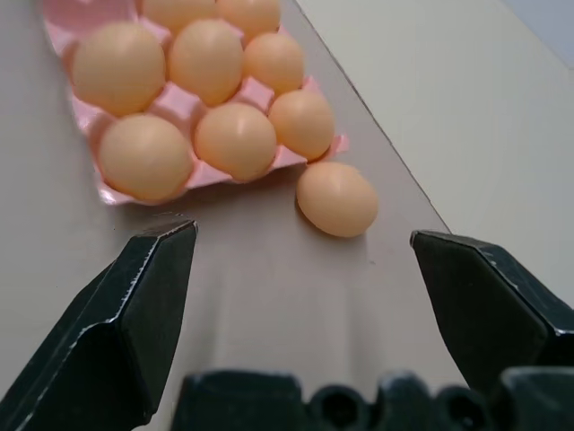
The camera is separated from the spot at pixel 472,273 by 7 centimetres.
In this photo, of the spot at pixel 373,162 and the spot at pixel 206,360, the one closer to the camera is the spot at pixel 206,360.
The real-world distance between the spot at pixel 445,326 and the spot at pixel 206,360 is approximately 10 centimetres.
